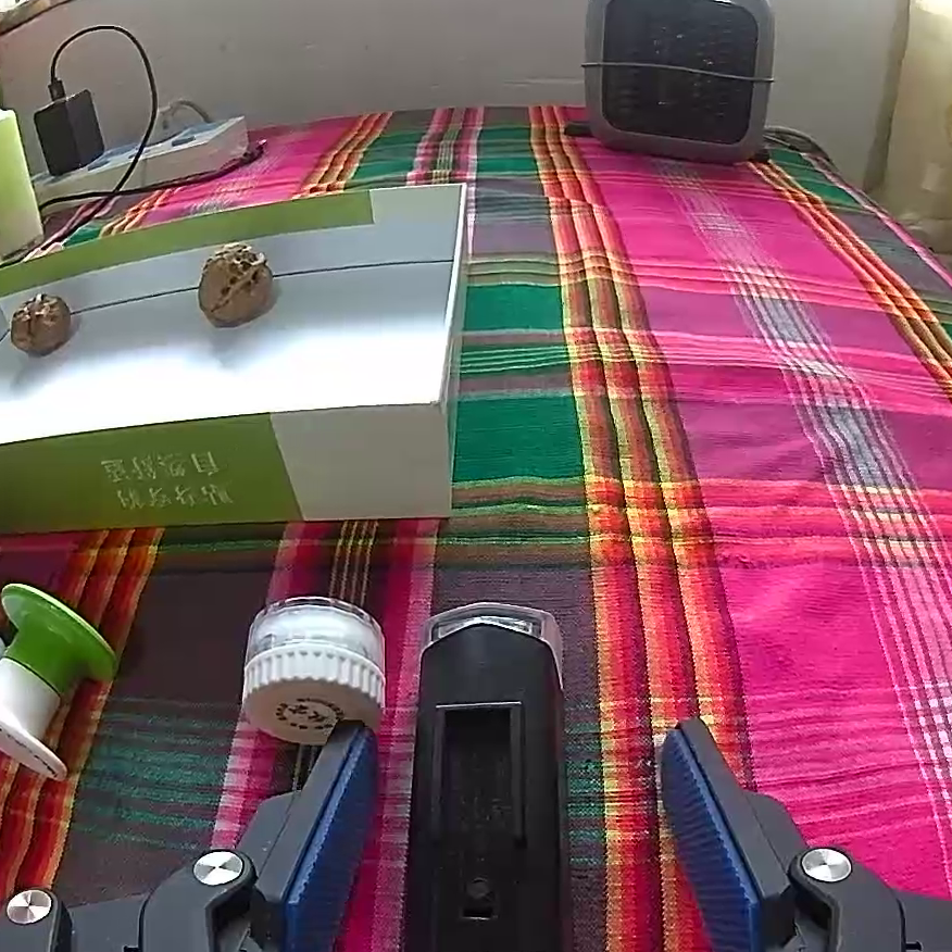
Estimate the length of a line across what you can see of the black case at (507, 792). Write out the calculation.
Real size: about 2.4 cm
Opposite edges: (412, 790), (563, 794)
Size in the image = sqrt((563 - 412)^2 + (794 - 790)^2) = 151 px
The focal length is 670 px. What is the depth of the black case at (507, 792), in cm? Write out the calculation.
Depth = focal length * real size / size in the image = 670 * 2.4 / 151 = 10.6 cm
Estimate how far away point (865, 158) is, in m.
0.533
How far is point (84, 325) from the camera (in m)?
0.242
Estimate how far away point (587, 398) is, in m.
0.194
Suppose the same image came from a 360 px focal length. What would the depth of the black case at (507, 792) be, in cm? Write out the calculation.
Depth = focal length * real size / size in the image = 360 * 2.4 / 151 = 5.7 cm
